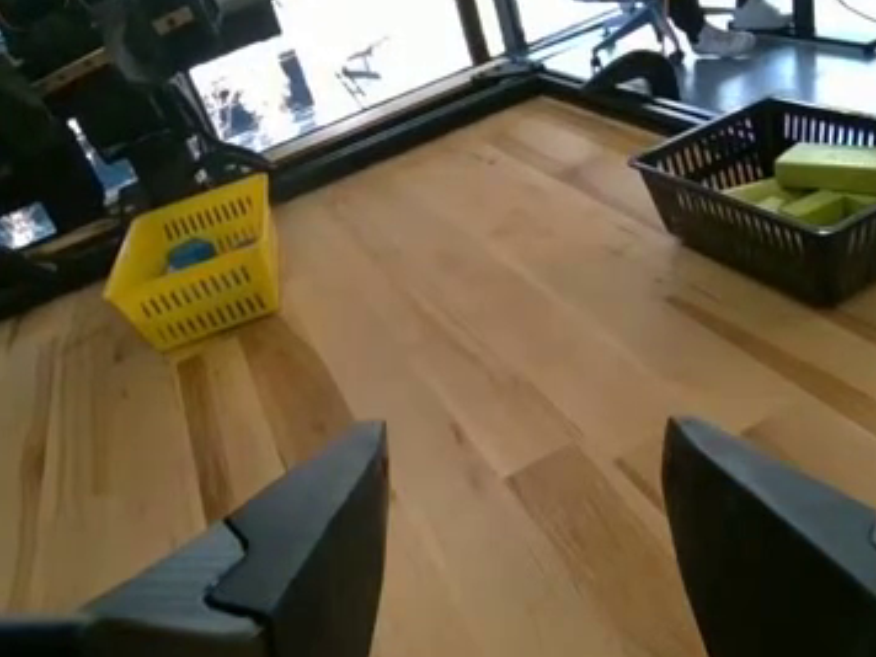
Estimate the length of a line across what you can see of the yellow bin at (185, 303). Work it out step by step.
Actual span ≈ 11.4 cm
Edges: (107, 298), (275, 240)
Apparent span = √((275 − 107)² + (298 − 240)²) = 178 px
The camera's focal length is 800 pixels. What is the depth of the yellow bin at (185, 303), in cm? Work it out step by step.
Depth = focal length × actual span / apparent span = 800 × 11.4 / 178 = 51.2 cm
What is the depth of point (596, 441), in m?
0.365
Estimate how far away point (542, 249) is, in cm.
53.6
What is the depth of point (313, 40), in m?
3.523
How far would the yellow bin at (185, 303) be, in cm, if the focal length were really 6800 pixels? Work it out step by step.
Depth = focal length × actual span / apparent span = 6800 × 11.4 / 178 = 435.5 cm
